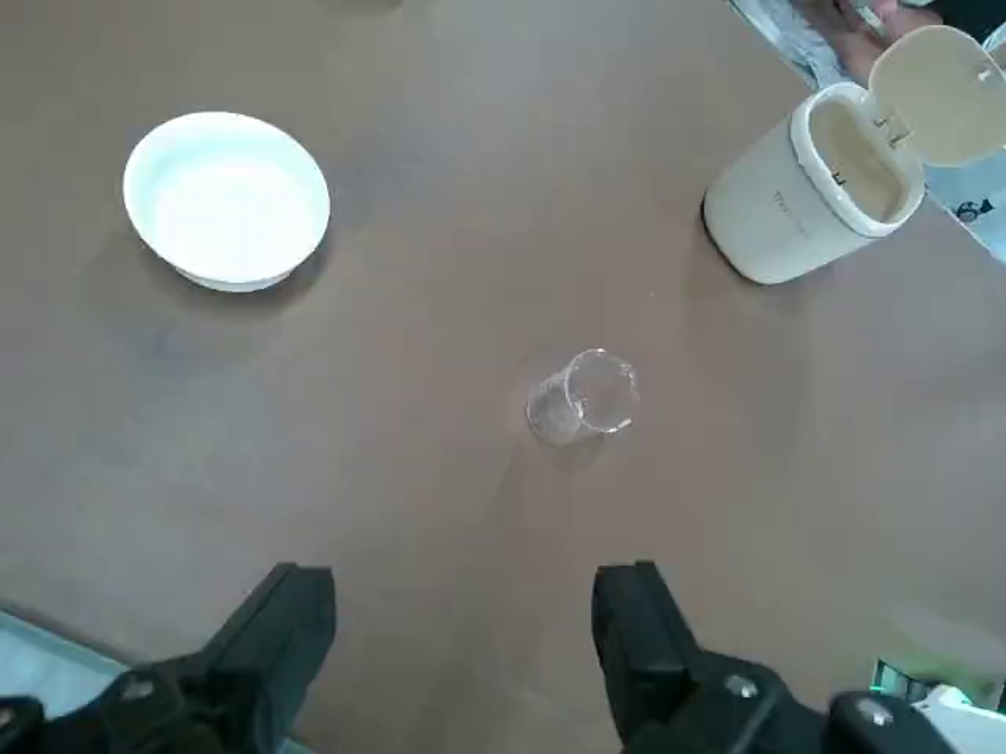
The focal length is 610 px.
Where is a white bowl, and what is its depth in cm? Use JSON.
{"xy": [225, 195], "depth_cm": 40.3}
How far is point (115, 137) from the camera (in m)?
0.410
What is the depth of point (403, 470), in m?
0.414
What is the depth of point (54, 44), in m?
0.413
